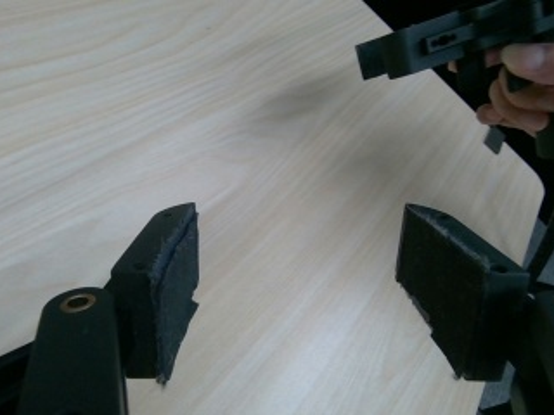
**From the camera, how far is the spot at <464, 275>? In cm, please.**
7.4 centimetres.

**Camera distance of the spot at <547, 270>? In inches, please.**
About 56.5 inches from the camera.

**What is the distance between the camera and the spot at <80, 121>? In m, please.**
0.228 metres or so.

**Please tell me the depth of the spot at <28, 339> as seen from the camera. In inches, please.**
It's about 6.6 inches away.

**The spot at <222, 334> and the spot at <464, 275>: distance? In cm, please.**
Around 15.9 centimetres.

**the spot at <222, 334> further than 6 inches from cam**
Yes

